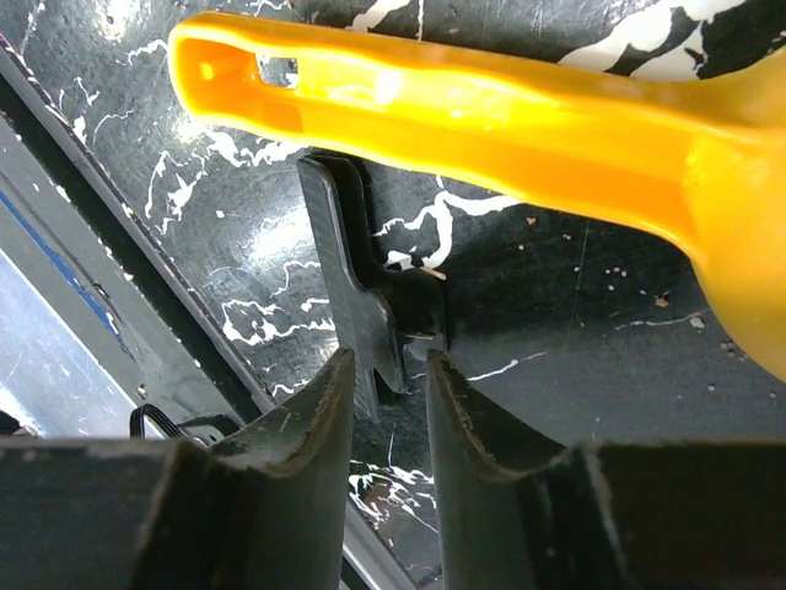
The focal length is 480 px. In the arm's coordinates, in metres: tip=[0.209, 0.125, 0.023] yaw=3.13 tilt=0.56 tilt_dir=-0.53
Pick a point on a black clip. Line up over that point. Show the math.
Black clip: pixel (386, 310)
Going straight down, the gripper lands at: (404, 346)
Gap right in the picture: about -0.005 m
Gap up in the picture: about 0.013 m
Picture right, in the arm's axes = (cos(yaw), sin(yaw)) = (cos(3.13), sin(3.13)) = (-1.000, 0.012)
Picture up, in the arm's axes = (-sin(yaw), cos(yaw)) = (-0.012, -1.000)
Move = gap right * picture right + gap up * picture up = -0.005 * (-1.000, 0.012) + 0.013 * (-0.012, -1.000) = (0.005, -0.013) m
Target = tip + move = (0.209, 0.125) + (0.005, -0.013) = (0.214, 0.112) m
Distance to move = sqrt(0.005^2 + (-0.013)^2) = 0.014 m
Lined up to begin with (within 0.02 m)? 0.014 < 0.02, so yes
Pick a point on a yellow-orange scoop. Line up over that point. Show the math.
Yellow-orange scoop: pixel (680, 162)
Going straight down, the gripper lands at: (404, 346)
Gap right in the picture: about 0.060 m
Gap up in the picture: about 0.074 m
Picture right, in the arm's axes = (cos(yaw), sin(yaw)) = (cos(3.13), sin(3.13)) = (-1.000, 0.012)
Picture up, in the arm's axes = (-sin(yaw), cos(yaw)) = (-0.012, -1.000)
Move = gap right * picture right + gap up * picture up = 0.060 * (-1.000, 0.012) + 0.074 * (-0.012, -1.000) = (-0.061, -0.073) m
Target = tip + move = (0.209, 0.125) + (-0.061, -0.073) = (0.148, 0.052) m
Distance to move = sqrt((-0.061)^2 + (-0.073)^2) = 0.095 m
Lined up to begin with (within 0.02 m)? 0.095 >= 0.02, so no
